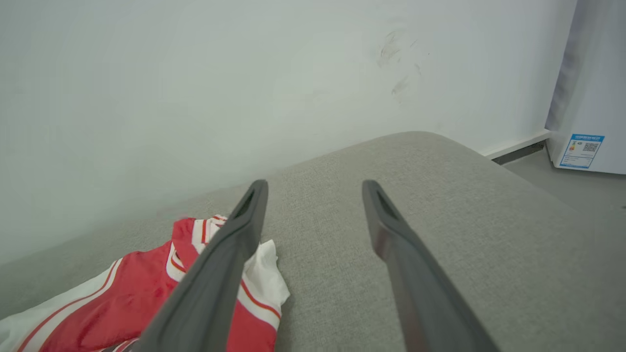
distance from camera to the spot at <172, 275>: 24 cm
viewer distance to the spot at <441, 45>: 55 cm
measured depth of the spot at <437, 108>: 62 cm
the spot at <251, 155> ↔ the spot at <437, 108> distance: 50 cm
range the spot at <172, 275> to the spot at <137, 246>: 13 cm
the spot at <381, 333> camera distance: 18 cm
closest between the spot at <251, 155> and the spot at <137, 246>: The spot at <137, 246>
